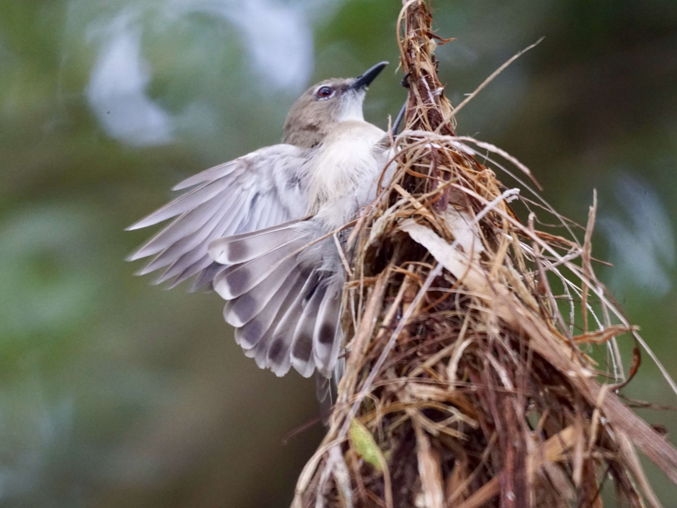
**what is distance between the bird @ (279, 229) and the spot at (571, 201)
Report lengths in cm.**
Approx. 8.1cm.

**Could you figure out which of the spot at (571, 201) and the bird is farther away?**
The spot at (571, 201).

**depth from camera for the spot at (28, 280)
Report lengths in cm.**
Approx. 20.1cm.

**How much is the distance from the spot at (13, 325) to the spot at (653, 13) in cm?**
Approx. 18.6cm.

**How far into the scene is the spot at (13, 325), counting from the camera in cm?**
Approx. 19.6cm.

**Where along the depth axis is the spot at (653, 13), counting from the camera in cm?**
Approx. 17.6cm.

